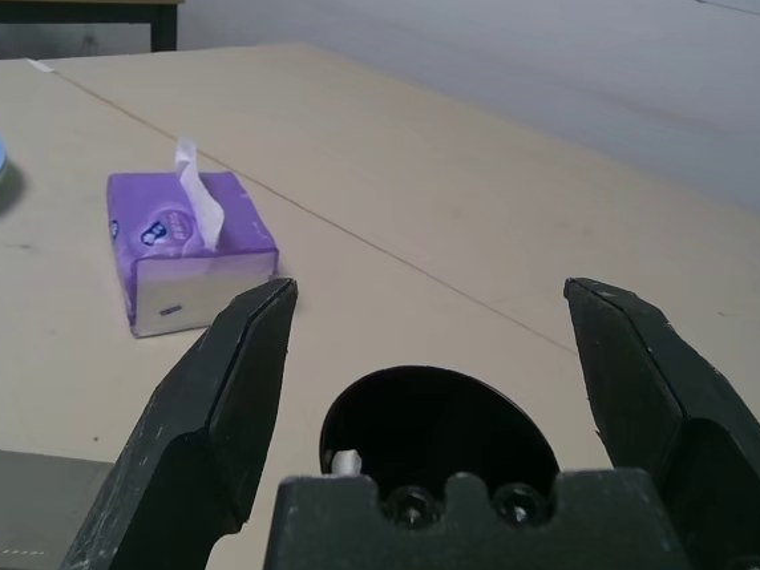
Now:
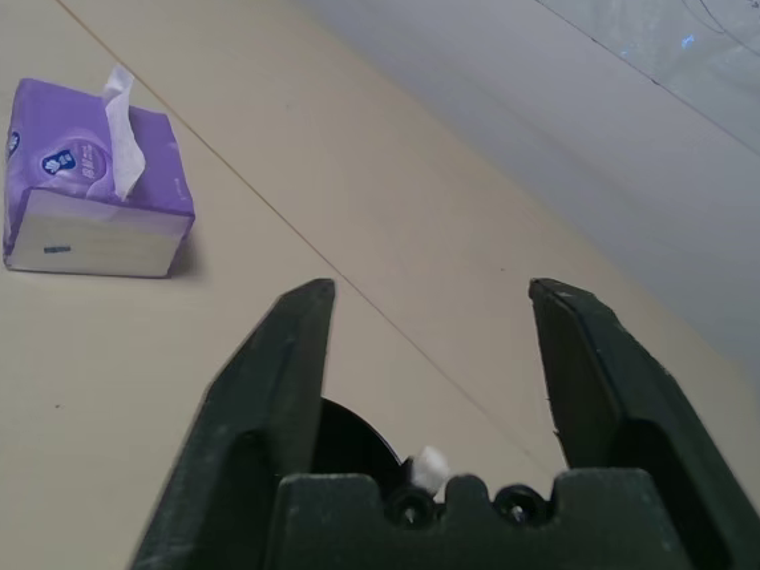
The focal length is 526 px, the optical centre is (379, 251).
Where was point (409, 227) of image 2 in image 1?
[483, 216]
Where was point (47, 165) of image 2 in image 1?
[145, 239]
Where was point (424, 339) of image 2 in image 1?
[525, 316]
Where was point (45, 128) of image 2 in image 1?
[136, 209]
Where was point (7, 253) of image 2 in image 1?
[132, 323]
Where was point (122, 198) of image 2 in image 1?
[212, 249]
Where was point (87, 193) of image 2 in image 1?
[182, 252]
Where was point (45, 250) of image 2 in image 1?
[161, 313]
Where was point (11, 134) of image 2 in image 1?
[111, 223]
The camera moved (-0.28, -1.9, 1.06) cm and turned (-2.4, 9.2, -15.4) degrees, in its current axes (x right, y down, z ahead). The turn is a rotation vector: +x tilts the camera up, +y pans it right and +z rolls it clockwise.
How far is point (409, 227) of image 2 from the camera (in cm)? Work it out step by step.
Same point in image 1: (483, 216)
Lens distortion: small
With the camera's turn undone = (483, 216) rotated by (2.4, -9.2, 15.4) degrees = (407, 212)
Disparity in y = 212 - 227 = -15 px
Pixels from centre = 212 - 251 = -39 px
Depth = (focal length × move down - pixels from centre × move ahead) / disparity = (526 × (-1.9) - (-39) × 1.06) / (-15) = (-999.4 - (-41.34)) / (-15) = -958.06 / (-15) = 63.9 cm
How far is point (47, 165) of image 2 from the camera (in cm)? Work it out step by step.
Same point in image 1: (145, 239)
Lens distortion: small
With the camera's turn undone = (145, 239) rotated by (2.4, -9.2, 15.4) degrees = (51, 135)
Disparity in y = 135 - 165 = -30 px
Pixels from centre = 135 - 251 = -116 px
Depth = (focal length × move down - pixels from centre × move ahead) / disparity = (526 × (-1.9) - (-116) × 1.06) / (-30) = (-999.4 - (-122.96)) / (-30) = -876.44 / (-30) = 29.2 cm
